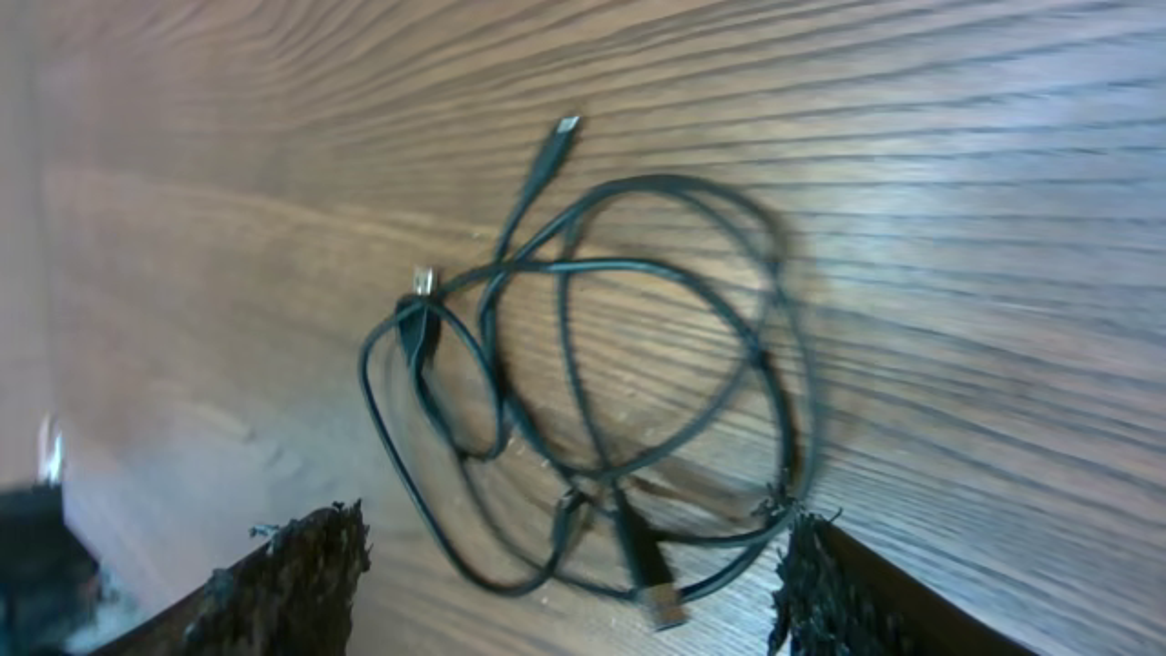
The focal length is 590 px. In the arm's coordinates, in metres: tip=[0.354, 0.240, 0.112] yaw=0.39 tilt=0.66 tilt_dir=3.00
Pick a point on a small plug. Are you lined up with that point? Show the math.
Small plug: at (653, 582)
Spot straight below the gripper: (782, 398)
Offset right in the picture: about -0.030 m
Offset up in the picture: about -0.058 m
Picture right, in the arm's axes = (cos(yaw), sin(yaw)) = (cos(0.39), sin(0.39)) = (0.925, 0.380)
Picture up, in the arm's axes = (-sin(yaw), cos(yaw)) = (-0.380, 0.925)
Move = offset right * picture right + offset up * picture up = -0.030 * (0.925, 0.380) + (-0.058) * (-0.380, 0.925) = (-0.006, -0.065) m
Goal = tip + move = (0.354, 0.240) + (-0.006, -0.065) = (0.348, 0.175) m
Length of the move = sqrt((-0.006)^2 + (-0.065)^2) = 0.065 m
Lined up (within 0.02 m)? 0.065 >= 0.02, so no
